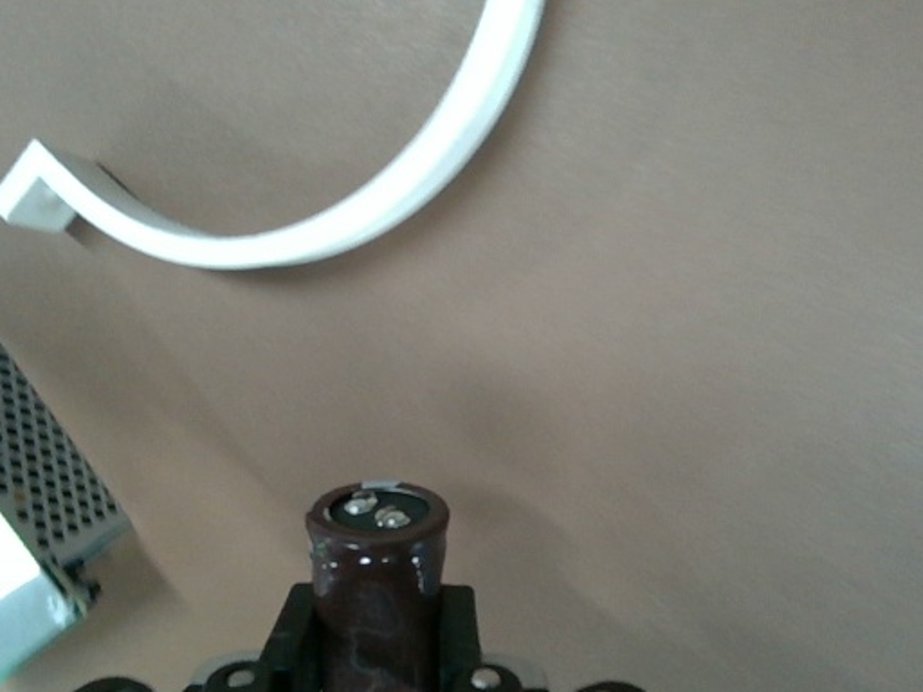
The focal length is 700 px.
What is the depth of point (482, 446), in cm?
19.5
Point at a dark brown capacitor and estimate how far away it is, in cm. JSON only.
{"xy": [375, 530], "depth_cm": 13.7}
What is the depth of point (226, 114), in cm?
19.7
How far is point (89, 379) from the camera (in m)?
0.231
